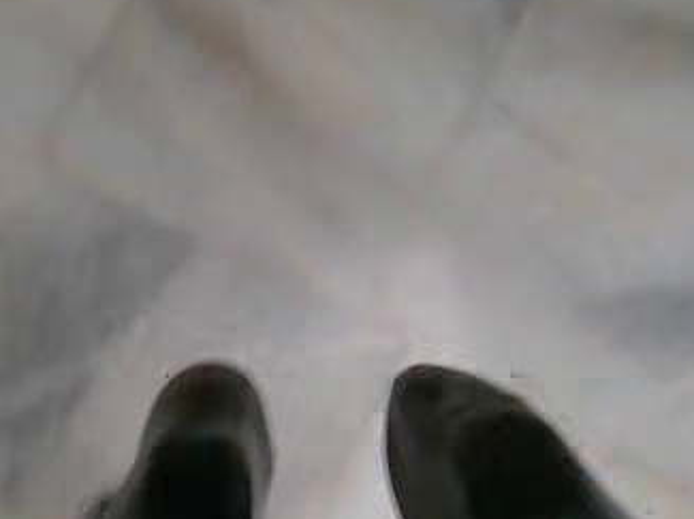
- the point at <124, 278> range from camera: 65.7 centimetres
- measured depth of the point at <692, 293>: 70.7 centimetres
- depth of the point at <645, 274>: 70.5 centimetres
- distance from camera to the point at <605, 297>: 69.7 centimetres
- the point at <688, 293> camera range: 70.7 centimetres
